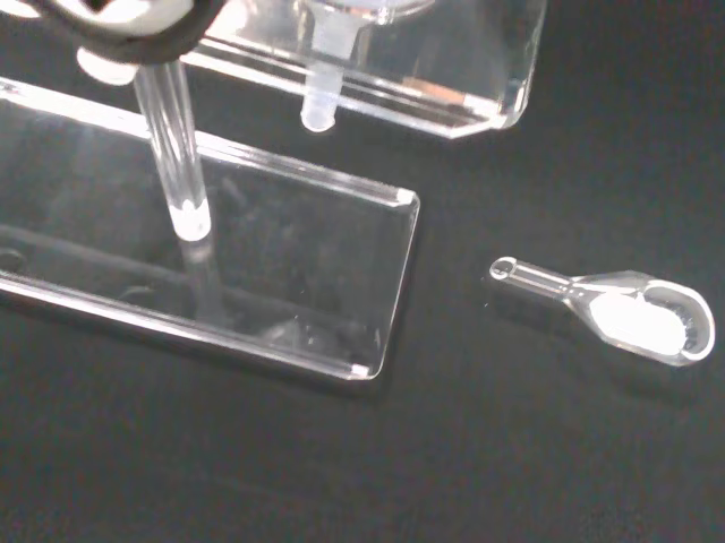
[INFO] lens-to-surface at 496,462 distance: 30 centimetres
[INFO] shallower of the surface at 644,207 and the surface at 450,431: the surface at 450,431
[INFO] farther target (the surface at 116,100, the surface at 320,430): the surface at 116,100
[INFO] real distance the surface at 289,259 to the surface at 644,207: 18 centimetres
